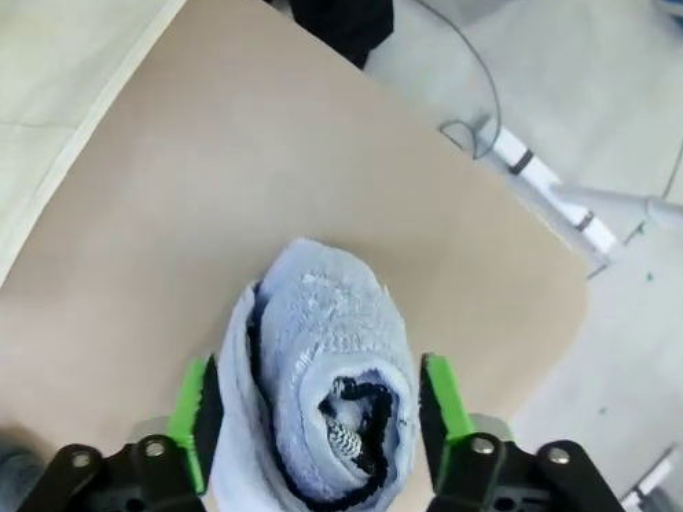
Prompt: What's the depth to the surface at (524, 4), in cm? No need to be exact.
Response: 109 cm

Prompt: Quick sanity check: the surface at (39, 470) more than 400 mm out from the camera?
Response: no

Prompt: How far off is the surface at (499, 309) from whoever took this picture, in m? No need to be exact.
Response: 0.29 m

